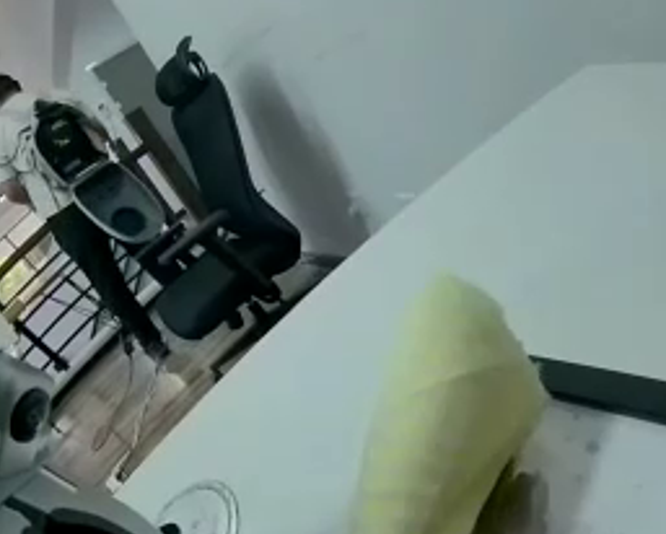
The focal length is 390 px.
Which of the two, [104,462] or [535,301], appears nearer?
[535,301]

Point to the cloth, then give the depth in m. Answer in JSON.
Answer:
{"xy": [423, 483], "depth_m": 0.088}

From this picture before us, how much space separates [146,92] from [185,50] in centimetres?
249.7

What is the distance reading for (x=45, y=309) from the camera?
2.835 meters

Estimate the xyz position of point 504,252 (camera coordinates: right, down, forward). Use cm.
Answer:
(10.0, -1.2, 22.3)

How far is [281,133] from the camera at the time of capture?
156.1 centimetres

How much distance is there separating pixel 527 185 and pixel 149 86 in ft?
12.471

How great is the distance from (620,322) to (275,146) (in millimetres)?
1622

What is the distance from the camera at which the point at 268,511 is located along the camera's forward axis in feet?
0.497

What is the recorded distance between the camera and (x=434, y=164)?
1.083 m

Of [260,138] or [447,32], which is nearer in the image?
[447,32]

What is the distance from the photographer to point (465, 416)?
0.326ft

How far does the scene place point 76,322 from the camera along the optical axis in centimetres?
298.7

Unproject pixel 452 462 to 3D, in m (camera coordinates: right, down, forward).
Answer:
(0.032, 0.052, 0.094)

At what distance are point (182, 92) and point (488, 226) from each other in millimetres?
1381

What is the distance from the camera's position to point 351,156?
4.397 feet

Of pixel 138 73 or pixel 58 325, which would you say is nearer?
pixel 58 325

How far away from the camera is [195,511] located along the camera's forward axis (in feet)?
0.562
